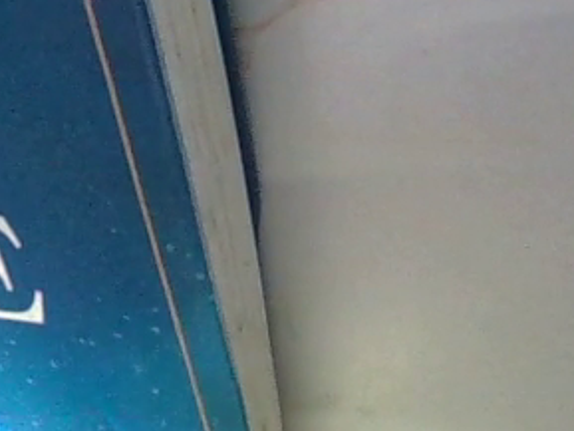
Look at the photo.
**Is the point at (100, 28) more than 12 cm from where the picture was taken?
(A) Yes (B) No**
B

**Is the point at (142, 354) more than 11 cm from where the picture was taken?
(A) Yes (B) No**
B

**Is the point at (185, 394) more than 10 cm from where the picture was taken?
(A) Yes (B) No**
B

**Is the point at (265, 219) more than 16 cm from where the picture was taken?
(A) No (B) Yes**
A

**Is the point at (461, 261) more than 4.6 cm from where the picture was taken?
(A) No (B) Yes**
B

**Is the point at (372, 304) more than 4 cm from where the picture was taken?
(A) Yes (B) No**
A

